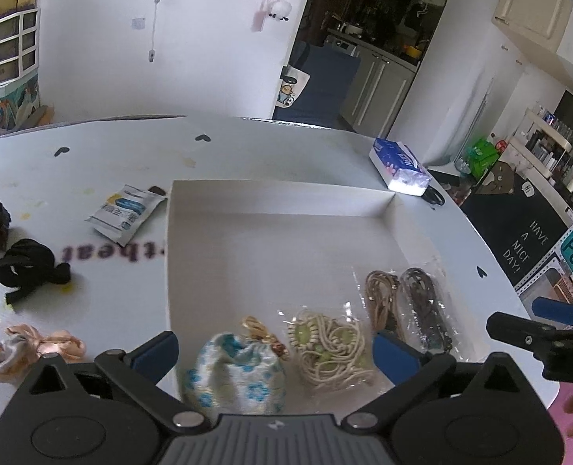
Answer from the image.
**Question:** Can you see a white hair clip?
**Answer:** no

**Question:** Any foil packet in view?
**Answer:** yes

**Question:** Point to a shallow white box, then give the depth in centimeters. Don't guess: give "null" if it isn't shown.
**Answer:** (276, 198), 36.9 cm

